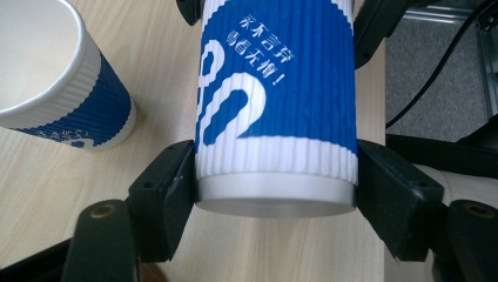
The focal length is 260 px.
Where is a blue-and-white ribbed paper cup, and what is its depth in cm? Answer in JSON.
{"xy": [277, 161], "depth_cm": 6.7}
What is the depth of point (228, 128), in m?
0.072
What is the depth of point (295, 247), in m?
0.182
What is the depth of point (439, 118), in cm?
91.0
